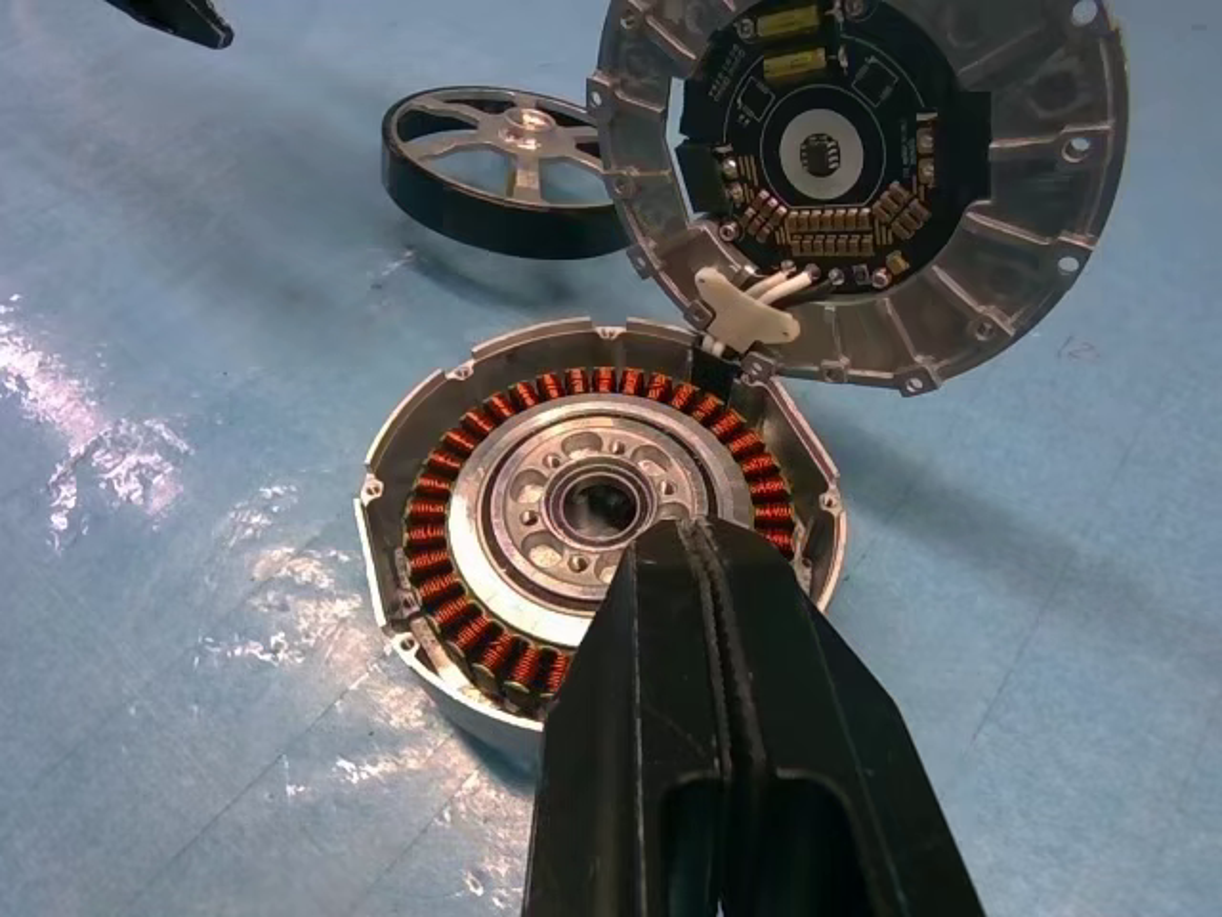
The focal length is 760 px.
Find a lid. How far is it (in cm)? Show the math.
Pixel: (909, 161)
Opposite edges: (615, 197), (1114, 197)
Size in the image = 1114 - 615 = 499 px
Actual size ~ 9.1 cm
Depth = focal length * actual size / size in the image = 760 * 9.1 / 499 = 13.9 cm
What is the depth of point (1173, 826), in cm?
14.6
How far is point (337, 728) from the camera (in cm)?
16.3
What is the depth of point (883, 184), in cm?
13.4
